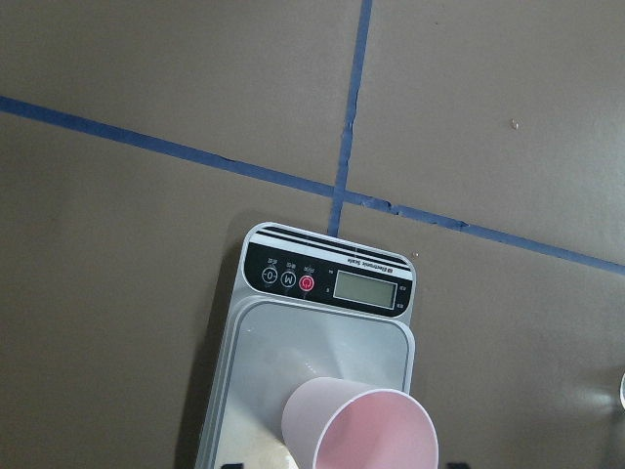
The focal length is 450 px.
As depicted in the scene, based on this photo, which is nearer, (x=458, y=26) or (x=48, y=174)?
(x=48, y=174)

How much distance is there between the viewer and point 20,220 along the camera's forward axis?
28.8 centimetres

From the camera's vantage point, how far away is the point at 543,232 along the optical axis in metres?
0.46

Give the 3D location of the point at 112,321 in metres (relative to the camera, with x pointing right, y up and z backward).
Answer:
(-0.134, -0.057, -0.304)

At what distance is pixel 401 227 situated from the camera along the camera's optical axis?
1.300ft

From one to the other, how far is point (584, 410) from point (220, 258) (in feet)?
1.33

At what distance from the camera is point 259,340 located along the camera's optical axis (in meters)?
0.31

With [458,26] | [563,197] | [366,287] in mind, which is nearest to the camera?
[366,287]

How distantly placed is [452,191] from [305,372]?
0.22 meters

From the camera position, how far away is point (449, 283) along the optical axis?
1.347 feet

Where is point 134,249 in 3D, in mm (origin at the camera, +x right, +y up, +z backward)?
(-123, -9, -312)

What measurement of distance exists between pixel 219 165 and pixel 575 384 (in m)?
0.41

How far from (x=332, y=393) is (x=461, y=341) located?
0.625 ft

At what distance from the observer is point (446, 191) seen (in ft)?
1.37

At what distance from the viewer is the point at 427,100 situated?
0.42 meters

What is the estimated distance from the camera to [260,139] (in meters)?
0.35

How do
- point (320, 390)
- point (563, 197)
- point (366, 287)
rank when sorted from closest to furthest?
1. point (320, 390)
2. point (366, 287)
3. point (563, 197)

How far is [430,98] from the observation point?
0.42 meters

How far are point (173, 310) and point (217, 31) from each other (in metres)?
0.21

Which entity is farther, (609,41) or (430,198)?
(609,41)

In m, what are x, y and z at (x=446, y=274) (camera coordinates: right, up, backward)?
(0.121, -0.033, -0.411)

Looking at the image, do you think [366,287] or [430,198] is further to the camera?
[430,198]

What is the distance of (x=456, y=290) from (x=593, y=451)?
240mm
